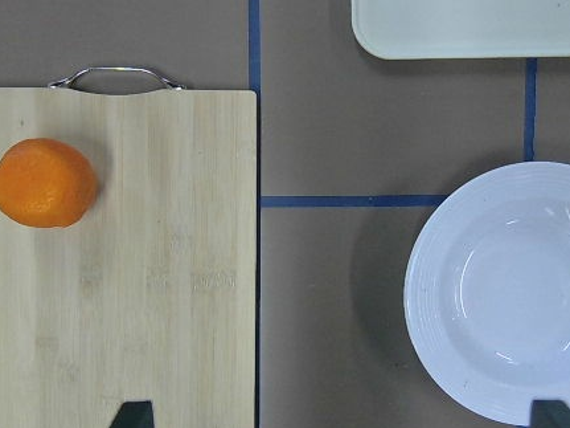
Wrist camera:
[request] What's the range from the camera to the orange at (x=45, y=182)? Give it in meters.
[reply] About 0.454 m
[request] the point at (x=373, y=172) further than 0.3 m from cam
(yes/no)
[reply] Yes
[request] what depth is the point at (x=192, y=217) at
Give it in meters.
[reply] About 0.526 m
[request] The point at (x=266, y=316) is how far from the point at (x=437, y=278)? Give it in meters.
[reply] About 0.151 m
[request] The point at (x=148, y=331) — depth? Give it in meters.
[reply] About 0.531 m
[request] How far is the point at (x=148, y=331) away from the orange at (x=45, y=182)? Give it in meters.
[reply] About 0.159 m
[request] The point at (x=151, y=390) — depth? Give it in meters.
[reply] About 0.533 m
[request] camera to the point at (x=266, y=316) distance pls
Give it in meters.
[reply] About 0.543 m
